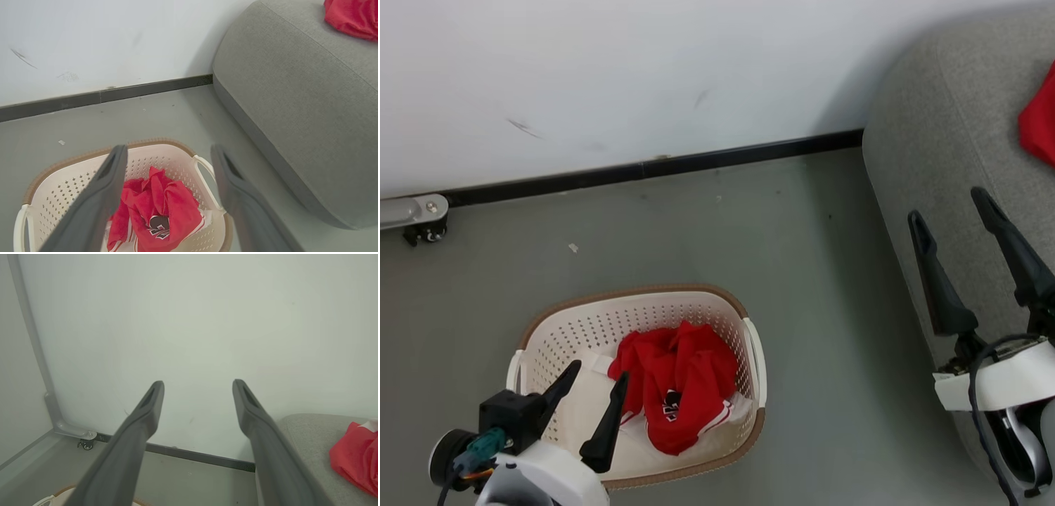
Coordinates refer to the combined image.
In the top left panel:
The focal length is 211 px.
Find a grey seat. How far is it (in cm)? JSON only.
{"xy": [320, 101], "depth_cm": 40.4}
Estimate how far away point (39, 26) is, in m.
0.416
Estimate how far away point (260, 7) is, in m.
0.504
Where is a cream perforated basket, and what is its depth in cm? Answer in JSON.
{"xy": [62, 188], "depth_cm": 36.5}
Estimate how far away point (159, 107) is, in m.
0.681
